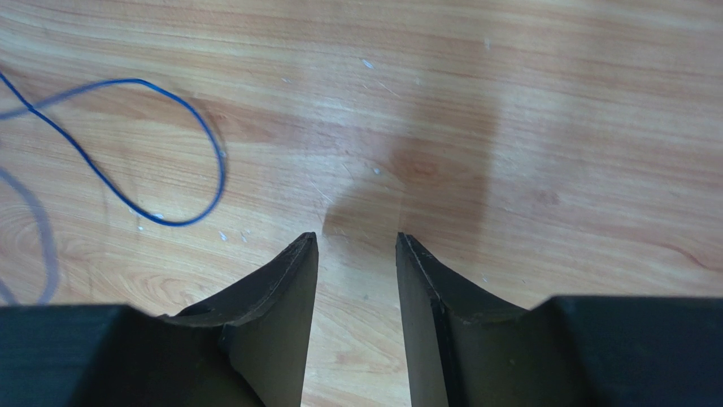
Prompt: What depth would a depth sensor at the camera report for the spot at (20, 297)? Use centimetres.
Response: 22.7 cm

Prompt: Calculate the distance from the spot at (489, 196) to the spot at (20, 297). Use centimetres.
Response: 28.4 cm

Prompt: Is the separation between the spot at (509, 75) and the camera under 5.8 cm? Yes or no?
Response: no

Prompt: please estimate depth for the spot at (434, 240)
Use centimetres.
Response: 14.9 cm

Prompt: Which of the two, the spot at (447, 223) or the spot at (366, 386), is further from the camera?
Response: the spot at (366, 386)

Prompt: How far away from the viewer does the spot at (674, 185) sit? Use centimetres.
Response: 12.2 cm

Prompt: How far off is the spot at (489, 196) from whoever took this picture? Use centimetres.
Response: 13.8 cm

